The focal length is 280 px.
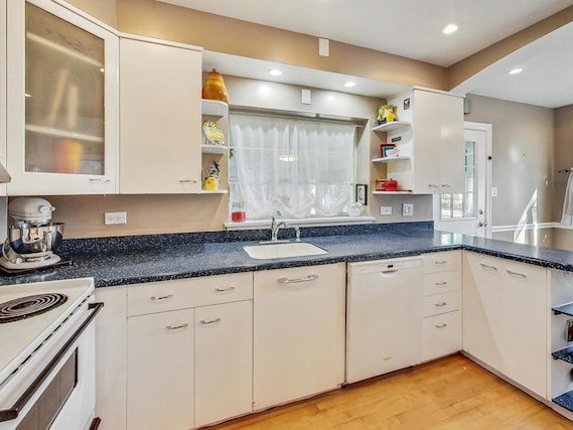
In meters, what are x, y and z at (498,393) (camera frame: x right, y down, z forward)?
(1.42, 1.20, 1.89)

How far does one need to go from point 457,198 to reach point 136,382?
11.8 ft

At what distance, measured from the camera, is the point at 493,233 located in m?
3.66

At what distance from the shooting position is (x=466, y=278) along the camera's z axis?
223 centimetres

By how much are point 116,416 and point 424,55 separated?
11.3 feet

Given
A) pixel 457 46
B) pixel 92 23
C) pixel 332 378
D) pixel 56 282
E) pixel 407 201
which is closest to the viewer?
pixel 56 282

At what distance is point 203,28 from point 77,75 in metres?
0.90

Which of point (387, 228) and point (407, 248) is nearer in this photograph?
point (407, 248)

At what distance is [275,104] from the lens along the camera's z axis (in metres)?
2.42

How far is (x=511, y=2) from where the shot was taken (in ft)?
6.12

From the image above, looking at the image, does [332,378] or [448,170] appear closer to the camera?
[332,378]

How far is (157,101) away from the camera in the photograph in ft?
5.69

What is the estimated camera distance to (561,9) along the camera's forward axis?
75.5 inches

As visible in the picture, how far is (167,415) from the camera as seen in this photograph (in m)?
1.45

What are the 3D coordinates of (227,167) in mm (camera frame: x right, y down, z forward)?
(-489, -388, 2281)

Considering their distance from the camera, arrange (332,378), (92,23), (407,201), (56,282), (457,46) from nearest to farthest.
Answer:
1. (56,282)
2. (92,23)
3. (332,378)
4. (457,46)
5. (407,201)

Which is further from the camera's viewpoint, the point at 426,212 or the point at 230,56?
the point at 426,212

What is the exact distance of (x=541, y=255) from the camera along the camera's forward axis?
5.94 ft

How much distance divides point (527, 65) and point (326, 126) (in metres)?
2.05

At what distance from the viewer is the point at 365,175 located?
2.85 metres

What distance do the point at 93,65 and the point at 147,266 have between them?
1169 millimetres

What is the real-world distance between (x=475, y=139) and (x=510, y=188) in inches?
36.8

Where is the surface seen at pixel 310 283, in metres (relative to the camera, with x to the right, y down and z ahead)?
(0.15, 0.43, 1.74)
